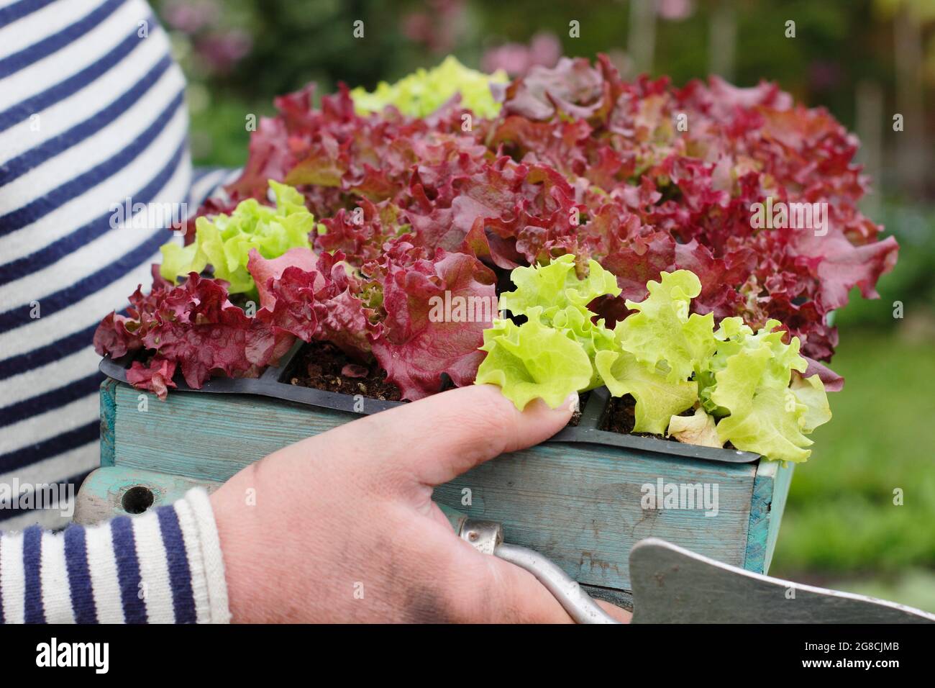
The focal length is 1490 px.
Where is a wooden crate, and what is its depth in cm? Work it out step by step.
Position in the image: (502, 487)
Edge pixels: (103, 436), (777, 526)
Span in pixels = √((777 - 103)² + (526 - 436)²) = 680 px
Physical span ≈ 28.9 cm
Distance = focal length × physical span / span in pixels = 1490 × 28.9 / 680 = 63.3 cm
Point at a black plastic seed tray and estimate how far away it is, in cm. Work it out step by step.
Position in the image: (347, 402)
Edge pixels: (103, 365), (758, 454)
Span in pixels = √((758 - 103)² + (454 - 365)²) = 661 px
Physical span ≈ 28.1 cm
Distance = focal length × physical span / span in pixels = 1490 × 28.1 / 661 = 63.3 cm
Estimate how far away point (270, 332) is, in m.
0.652
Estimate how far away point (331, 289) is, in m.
0.653
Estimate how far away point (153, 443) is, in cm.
66.5
